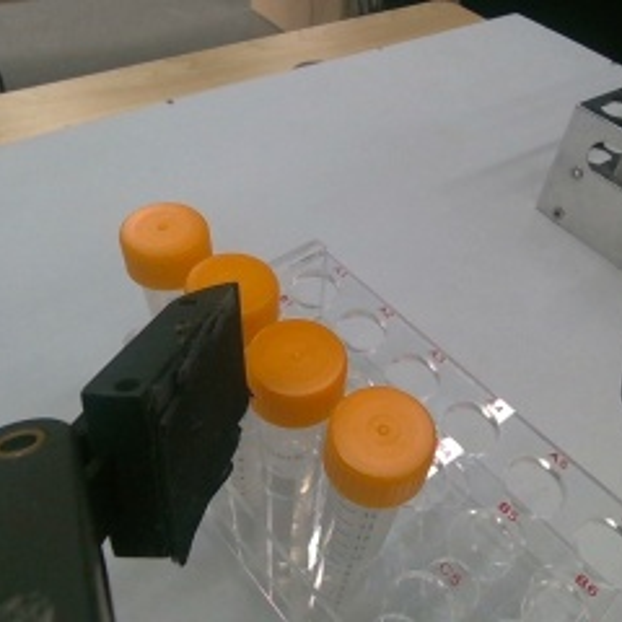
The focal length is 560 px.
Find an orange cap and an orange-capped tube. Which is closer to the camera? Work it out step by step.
Orange cap: at (379, 436), depth ≈ 10.3 cm
Orange-capped tube: at (239, 268), depth ≈ 12.8 cm
Comparison: 10.3 < 12.8
Closer to the camera: orange cap
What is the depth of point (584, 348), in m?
0.290
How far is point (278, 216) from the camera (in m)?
0.330
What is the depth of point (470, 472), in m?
0.158
